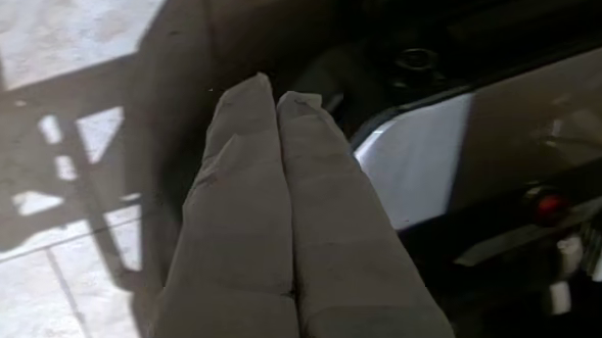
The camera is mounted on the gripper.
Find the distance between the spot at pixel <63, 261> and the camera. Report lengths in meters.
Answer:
0.629 m
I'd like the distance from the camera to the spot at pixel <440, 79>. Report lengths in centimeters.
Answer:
38.5 cm
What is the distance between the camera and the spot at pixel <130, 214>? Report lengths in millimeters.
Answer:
621 mm
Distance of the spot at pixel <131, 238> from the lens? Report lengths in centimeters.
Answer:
63.7 cm
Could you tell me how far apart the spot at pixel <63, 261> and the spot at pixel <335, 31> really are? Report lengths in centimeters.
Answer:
34.2 cm
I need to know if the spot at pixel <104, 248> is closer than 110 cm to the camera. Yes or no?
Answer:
Yes
